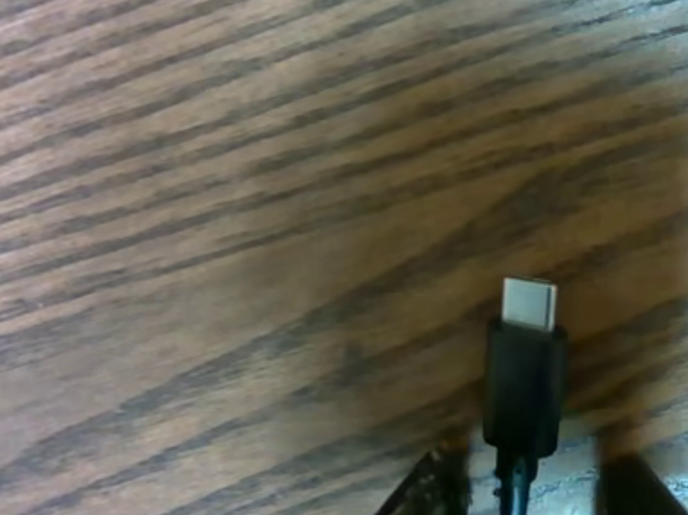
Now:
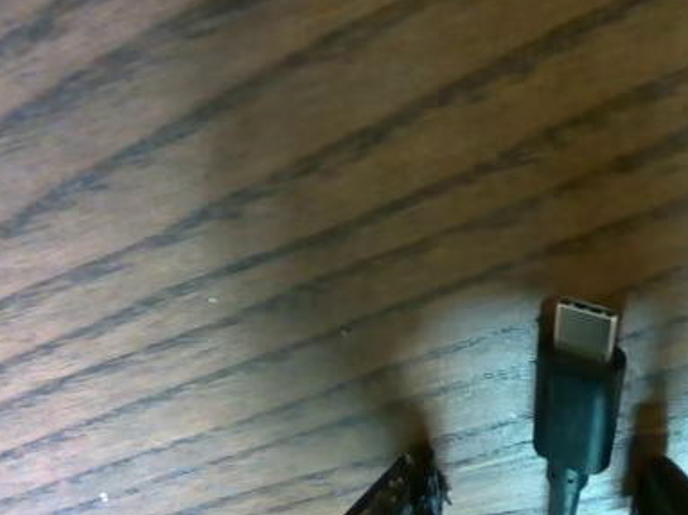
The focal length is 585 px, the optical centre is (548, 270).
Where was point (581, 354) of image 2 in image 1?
moved
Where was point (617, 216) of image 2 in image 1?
out of view
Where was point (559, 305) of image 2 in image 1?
moved
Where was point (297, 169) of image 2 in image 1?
out of view
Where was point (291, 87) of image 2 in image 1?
out of view
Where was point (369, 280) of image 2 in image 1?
out of view
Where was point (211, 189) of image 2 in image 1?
out of view
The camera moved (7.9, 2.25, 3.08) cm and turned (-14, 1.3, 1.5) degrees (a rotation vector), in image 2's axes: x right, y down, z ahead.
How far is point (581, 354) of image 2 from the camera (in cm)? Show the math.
In image 1: it moved, so can't triangulate
Estimated depth ≈ 8.3 cm
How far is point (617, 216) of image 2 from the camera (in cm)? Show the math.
In image 1: out of view, so can't triangulate
Estimated depth ≈ 7.6 cm
